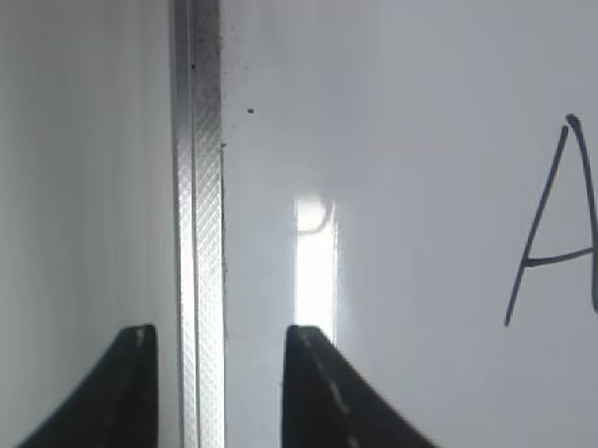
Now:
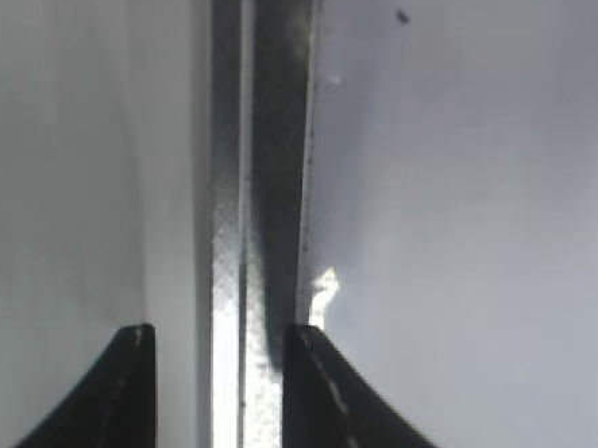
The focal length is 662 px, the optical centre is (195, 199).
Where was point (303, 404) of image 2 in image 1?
on the gripper
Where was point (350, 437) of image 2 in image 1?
on the gripper
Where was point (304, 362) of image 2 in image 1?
on the gripper
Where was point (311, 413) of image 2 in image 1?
on the gripper
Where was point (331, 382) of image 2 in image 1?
on the gripper
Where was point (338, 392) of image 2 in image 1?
on the gripper
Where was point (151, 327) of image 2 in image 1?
on the gripper
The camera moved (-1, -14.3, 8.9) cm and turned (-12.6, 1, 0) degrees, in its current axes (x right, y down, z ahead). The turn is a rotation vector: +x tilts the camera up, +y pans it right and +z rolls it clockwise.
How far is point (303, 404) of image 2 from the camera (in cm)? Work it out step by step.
In image 1: it moves with the camera, so can't triangulate
Depth ≈ 10.1 cm
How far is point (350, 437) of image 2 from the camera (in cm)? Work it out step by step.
In image 1: it moves with the camera, so can't triangulate
Depth ≈ 8.2 cm
